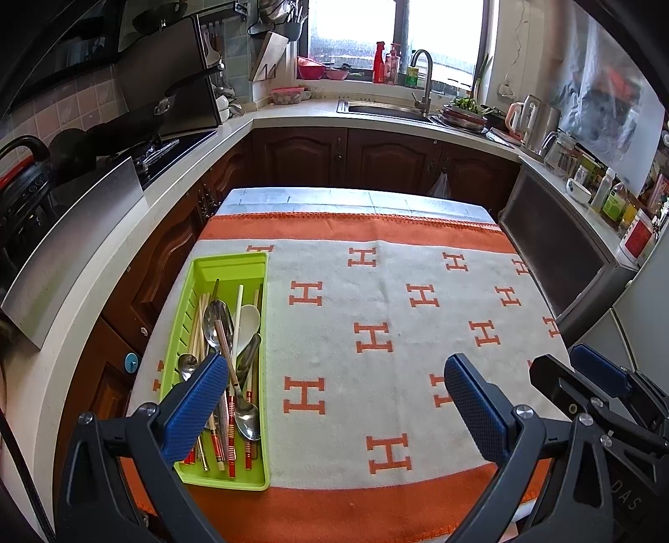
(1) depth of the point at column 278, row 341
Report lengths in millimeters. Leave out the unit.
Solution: 308
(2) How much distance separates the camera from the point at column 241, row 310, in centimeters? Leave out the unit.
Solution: 30.8
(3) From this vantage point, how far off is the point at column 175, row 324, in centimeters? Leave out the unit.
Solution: 26.3
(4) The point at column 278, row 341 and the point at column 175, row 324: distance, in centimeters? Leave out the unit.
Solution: 13.0
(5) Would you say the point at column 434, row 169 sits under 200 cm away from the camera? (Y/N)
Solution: Y
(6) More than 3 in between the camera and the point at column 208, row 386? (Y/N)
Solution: Y
